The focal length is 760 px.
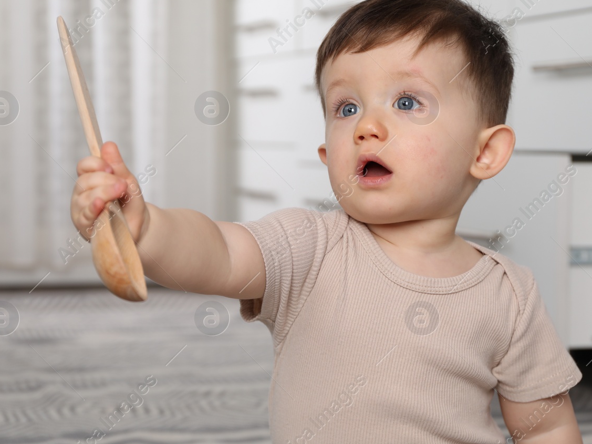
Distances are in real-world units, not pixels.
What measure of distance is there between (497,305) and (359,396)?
0.45 ft

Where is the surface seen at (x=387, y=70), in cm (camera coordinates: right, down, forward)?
(7, -12, 57)

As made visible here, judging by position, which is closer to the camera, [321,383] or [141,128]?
[321,383]

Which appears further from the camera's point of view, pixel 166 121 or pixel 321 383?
pixel 166 121

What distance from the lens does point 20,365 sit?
127cm

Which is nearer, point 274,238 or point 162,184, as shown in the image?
point 274,238

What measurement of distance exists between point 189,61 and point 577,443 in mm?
1720

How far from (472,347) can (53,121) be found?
1685 mm

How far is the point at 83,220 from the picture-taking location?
0.41 m

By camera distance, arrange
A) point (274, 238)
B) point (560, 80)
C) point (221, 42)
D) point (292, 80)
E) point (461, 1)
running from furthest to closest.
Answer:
point (221, 42), point (292, 80), point (560, 80), point (461, 1), point (274, 238)

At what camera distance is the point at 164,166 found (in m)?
2.13

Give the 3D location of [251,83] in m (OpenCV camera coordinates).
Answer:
(-0.12, -0.38, 2.09)

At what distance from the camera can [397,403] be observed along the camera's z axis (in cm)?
56

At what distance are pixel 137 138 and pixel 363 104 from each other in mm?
1614

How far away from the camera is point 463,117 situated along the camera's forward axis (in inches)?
23.7

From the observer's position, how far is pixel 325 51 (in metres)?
0.62

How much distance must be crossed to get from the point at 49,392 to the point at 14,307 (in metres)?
0.77

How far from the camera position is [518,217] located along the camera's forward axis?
99cm

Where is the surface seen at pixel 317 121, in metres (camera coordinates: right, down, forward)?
(0.05, -0.23, 1.73)

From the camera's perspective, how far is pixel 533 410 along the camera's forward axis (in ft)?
2.13

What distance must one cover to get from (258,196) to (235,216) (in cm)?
23

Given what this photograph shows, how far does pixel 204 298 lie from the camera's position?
77.2 inches

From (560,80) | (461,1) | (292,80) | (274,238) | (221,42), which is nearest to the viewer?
(274,238)
